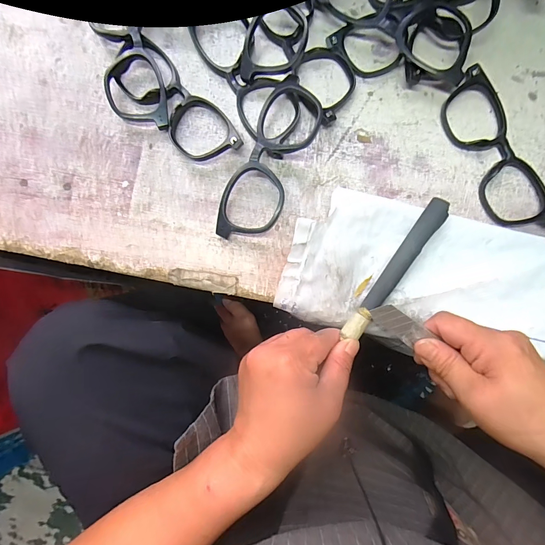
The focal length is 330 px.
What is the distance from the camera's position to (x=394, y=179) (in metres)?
0.273

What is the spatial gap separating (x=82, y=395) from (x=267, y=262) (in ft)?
0.539

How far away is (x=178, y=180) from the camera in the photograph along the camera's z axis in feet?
0.906

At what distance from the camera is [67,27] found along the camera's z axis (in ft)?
0.935

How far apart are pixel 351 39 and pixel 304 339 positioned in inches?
9.94

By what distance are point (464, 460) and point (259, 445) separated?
24.6 centimetres

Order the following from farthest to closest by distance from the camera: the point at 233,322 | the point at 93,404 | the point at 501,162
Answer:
the point at 233,322 > the point at 501,162 > the point at 93,404

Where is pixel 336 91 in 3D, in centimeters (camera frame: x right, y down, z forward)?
(5.4, -15.2, 27.7)

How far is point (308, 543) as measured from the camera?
0.607ft

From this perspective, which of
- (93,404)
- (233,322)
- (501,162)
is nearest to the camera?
(93,404)

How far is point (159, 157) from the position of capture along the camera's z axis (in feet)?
0.910

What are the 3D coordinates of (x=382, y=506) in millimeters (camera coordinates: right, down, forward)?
(95, 202, 285)

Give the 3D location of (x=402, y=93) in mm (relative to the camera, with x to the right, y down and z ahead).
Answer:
(109, -150, 276)

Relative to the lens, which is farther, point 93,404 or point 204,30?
point 204,30

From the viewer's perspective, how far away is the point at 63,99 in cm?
28.0

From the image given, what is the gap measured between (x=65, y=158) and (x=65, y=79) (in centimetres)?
6.9

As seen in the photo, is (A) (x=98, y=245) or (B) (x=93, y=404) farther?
(A) (x=98, y=245)

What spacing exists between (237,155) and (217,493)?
25.1 centimetres

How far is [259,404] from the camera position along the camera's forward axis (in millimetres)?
219

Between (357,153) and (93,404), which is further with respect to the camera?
(357,153)

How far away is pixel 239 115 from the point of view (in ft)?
0.909

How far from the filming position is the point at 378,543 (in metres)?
0.188

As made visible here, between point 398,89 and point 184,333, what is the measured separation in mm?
277
